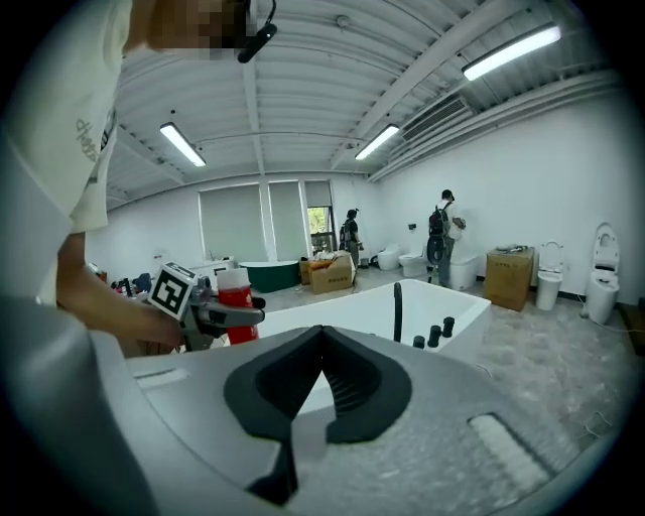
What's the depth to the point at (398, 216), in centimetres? 365
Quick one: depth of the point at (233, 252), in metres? 3.30
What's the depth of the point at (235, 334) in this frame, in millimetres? 222
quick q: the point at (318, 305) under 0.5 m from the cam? No
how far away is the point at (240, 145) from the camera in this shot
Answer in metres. 2.14
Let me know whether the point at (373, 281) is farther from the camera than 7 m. No
